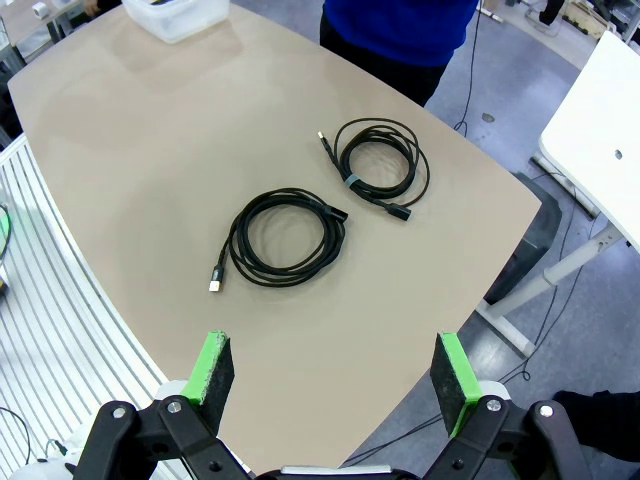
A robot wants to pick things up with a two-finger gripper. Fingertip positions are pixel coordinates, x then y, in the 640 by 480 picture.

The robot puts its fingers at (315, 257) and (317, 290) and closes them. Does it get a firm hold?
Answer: No

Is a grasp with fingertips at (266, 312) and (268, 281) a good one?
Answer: No

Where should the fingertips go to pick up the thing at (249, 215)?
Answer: [[279, 263], [281, 296]]

